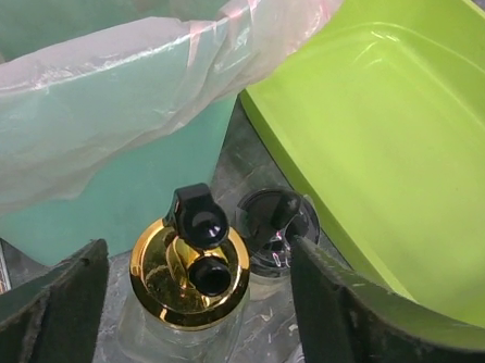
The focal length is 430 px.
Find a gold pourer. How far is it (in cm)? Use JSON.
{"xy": [189, 260], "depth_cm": 9.8}
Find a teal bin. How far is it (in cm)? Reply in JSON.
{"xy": [128, 195], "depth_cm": 26.5}
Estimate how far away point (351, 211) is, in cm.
42.1
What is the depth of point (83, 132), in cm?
16.8
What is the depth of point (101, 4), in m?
0.332
